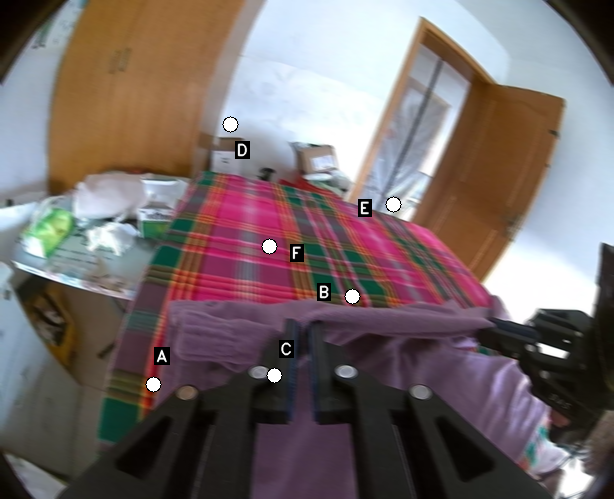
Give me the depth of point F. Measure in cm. 34.7
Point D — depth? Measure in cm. 117.3
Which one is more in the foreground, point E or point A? point A
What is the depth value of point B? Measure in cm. 32.0
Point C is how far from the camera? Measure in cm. 8.0
